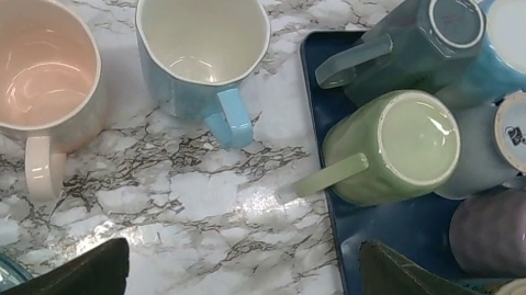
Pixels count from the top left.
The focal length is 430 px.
Operator: To bring the tray at 413,226 to the light blue mug at 517,53, should the robot move it toward the left or the right side of the image?
A. left
B. right
Robot: B
Operator: Starting from the light blue mug at 517,53, which way in the image do you go to reach the tray at 413,226: up or down?
A. up
B. down
Robot: B
